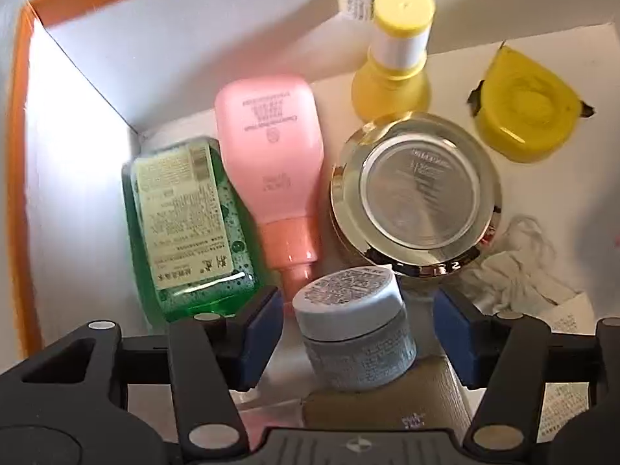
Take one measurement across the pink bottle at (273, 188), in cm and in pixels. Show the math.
True span ≈ 3.7 cm
Edge pixels: (239, 195), (325, 178)
Span in the image = sqrt((325 - 239)^2 + (195 - 178)^2) = 88 px
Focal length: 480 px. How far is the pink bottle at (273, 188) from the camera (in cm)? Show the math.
Depth = focal length * true span / span in the image = 480 * 3.7 / 88 = 20.2 cm
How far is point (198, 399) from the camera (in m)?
0.068
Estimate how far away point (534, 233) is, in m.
0.222
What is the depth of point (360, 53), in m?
0.236
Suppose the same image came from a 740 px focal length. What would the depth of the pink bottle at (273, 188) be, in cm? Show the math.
Depth = focal length * true span / span in the image = 740 * 3.7 / 88 = 31.1 cm
